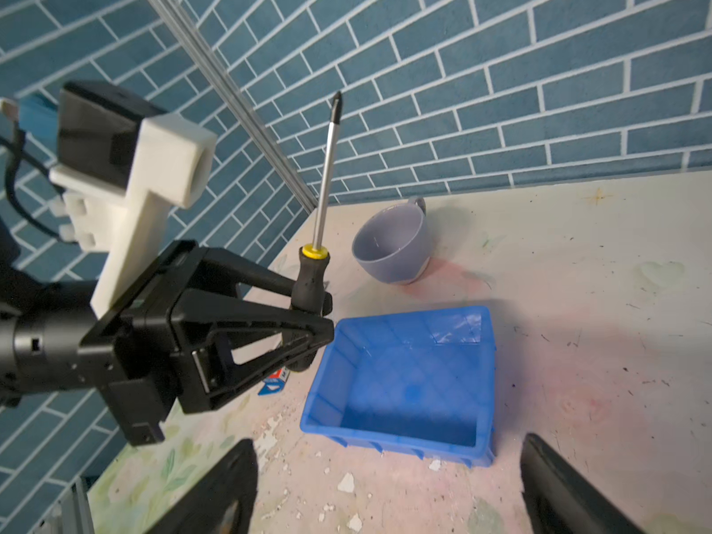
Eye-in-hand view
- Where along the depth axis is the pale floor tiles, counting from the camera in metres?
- not visible
- Between pixel (118, 271) and pixel (235, 264), which is further from where the shot was taken?
- pixel (235, 264)
- How far does the camera sit from the screwdriver in metres?
- 0.189 metres
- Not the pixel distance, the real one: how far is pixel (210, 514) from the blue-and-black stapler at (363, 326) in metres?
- blue-and-black stapler not visible
